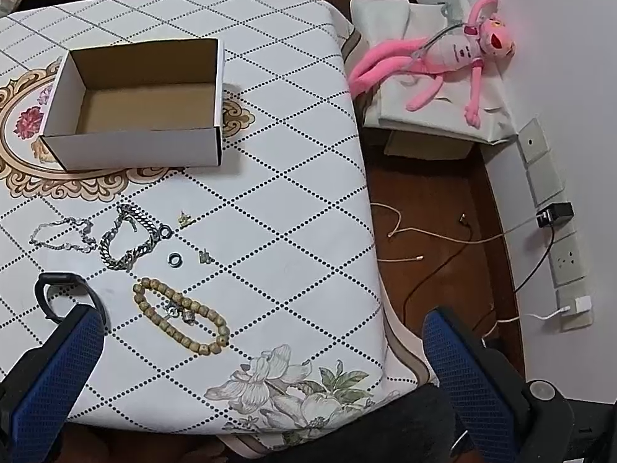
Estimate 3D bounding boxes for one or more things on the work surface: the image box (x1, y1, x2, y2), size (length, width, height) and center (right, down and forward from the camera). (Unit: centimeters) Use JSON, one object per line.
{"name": "white cardboard box", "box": [40, 38, 224, 172], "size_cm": [18.7, 13.8, 6.7], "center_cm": [-18.1, -13.3, 35.8]}

